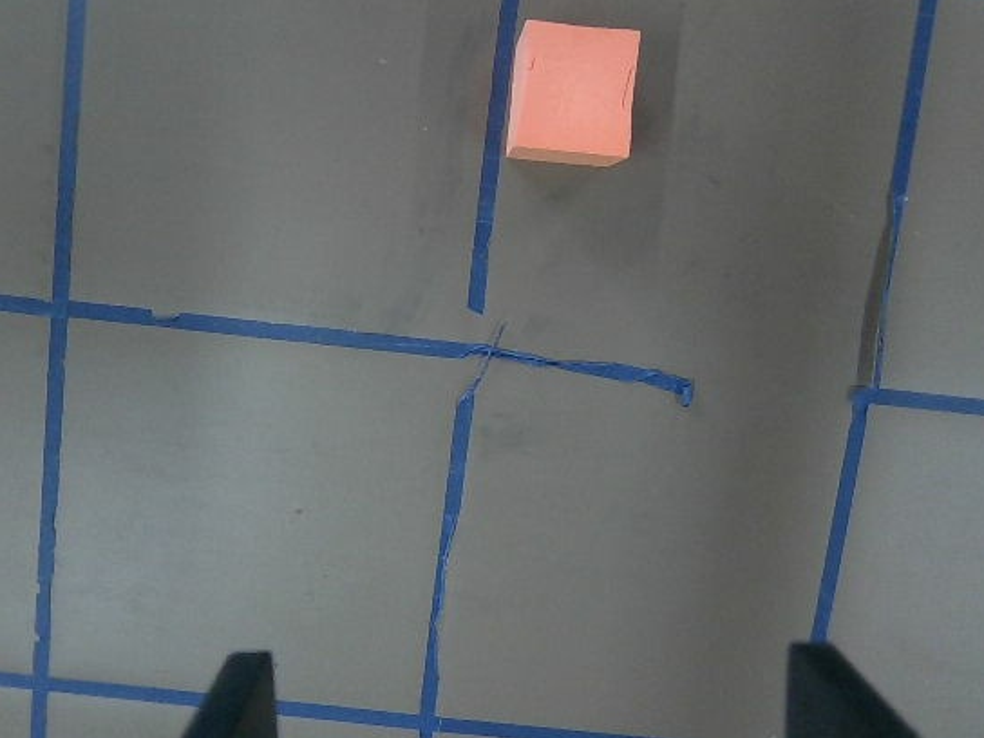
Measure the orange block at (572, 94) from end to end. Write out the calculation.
True size ~ 6.6 cm
Opposite edges: (566, 161), (579, 26)
Apparent size = sqrt((579 - 566)**2 + (161 - 26)**2) = 136 px
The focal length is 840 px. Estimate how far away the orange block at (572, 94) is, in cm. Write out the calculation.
Depth = focal length * true size / apparent size = 840 * 6.6 / 136 = 40.8 cm
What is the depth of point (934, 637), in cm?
52.9
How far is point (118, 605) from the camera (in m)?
0.528
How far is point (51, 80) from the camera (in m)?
0.481
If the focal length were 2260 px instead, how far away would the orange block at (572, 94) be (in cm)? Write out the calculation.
Depth = focal length * true size / apparent size = 2260 * 6.6 / 136 = 109.7 cm
